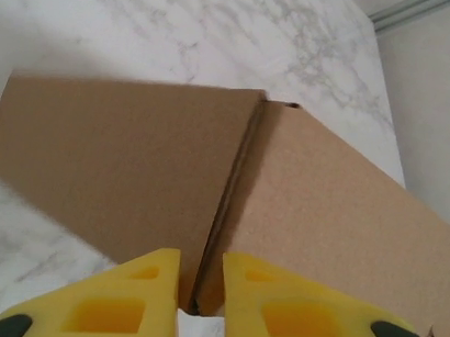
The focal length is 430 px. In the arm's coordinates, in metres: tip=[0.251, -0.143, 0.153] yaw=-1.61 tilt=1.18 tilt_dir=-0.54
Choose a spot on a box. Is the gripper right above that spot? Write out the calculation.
Box: pixel (123, 163)
Where the gripper would land: (196, 274)
Error right in the picture: about 0.000 m
Error up in the picture: about 0.034 m
Picture right, in the arm's axes = (cos(yaw), sin(yaw)) = (cos(-1.61), sin(-1.61)) = (-0.039, -0.999)
Picture up, in the arm's axes = (-sin(yaw), cos(yaw)) = (0.999, -0.039)
Move = error right * picture right + error up * picture up = 0.000 * (-0.039, -0.999) + 0.034 * (0.999, -0.039) = (0.034, -0.001) m
Goal = tip + move = (0.251, -0.143) + (0.034, -0.001) = (0.285, -0.144) m
Distance to move = sqrt(0.034^2 + (-0.001)^2) = 0.034 m
Lined up (within 0.02 m)? 0.034 >= 0.02, so no
